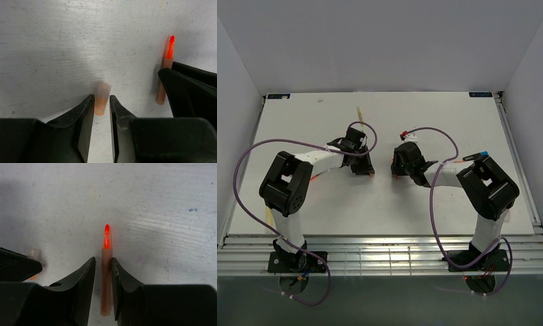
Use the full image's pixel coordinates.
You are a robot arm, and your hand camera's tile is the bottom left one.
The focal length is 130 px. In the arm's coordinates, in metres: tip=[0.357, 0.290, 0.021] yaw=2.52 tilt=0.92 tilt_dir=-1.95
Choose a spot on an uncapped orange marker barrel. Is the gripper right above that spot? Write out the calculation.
Uncapped orange marker barrel: pixel (106, 265)
Where the gripper would land: (102, 261)
Gap right in the picture ≈ 0.005 m
Gap up in the picture ≈ -0.004 m
Picture right, in the arm's axes = (cos(yaw), sin(yaw)) = (cos(2.52), sin(2.52)) = (-0.813, 0.582)
Picture up, in the arm's axes = (-sin(yaw), cos(yaw)) = (-0.582, -0.813)
Move = gap right * picture right + gap up * picture up = 0.005 * (-0.813, 0.582) + (-0.004) * (-0.582, -0.813) = (-0.002, 0.006) m
Target = tip + move = (0.357, 0.290) + (-0.002, 0.006) = (0.355, 0.296) m
Length of the move = sqrt((-0.002)^2 + 0.006^2) = 0.006 m
Lined up (within 0.02 m)? 0.006 < 0.02, so yes
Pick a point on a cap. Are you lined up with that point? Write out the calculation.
Cap: pixel (35, 254)
Where the gripper would land: (102, 261)
Gap right in the picture ≈ -0.101 m
Gap up in the picture ≈ 0.005 m
Picture right, in the arm's axes = (cos(yaw), sin(yaw)) = (cos(2.52), sin(2.52)) = (-0.813, 0.582)
Picture up, in the arm's axes = (-sin(yaw), cos(yaw)) = (-0.582, -0.813)
Move = gap right * picture right + gap up * picture up = -0.101 * (-0.813, 0.582) + 0.005 * (-0.582, -0.813) = (0.079, -0.063) m
Target = tip + move = (0.357, 0.290) + (0.079, -0.063) = (0.436, 0.227) m
Length of the move = sqrt(0.079^2 + (-0.063)^2) = 0.101 m
Lined up (within 0.02 m)? 0.101 >= 0.02, so no
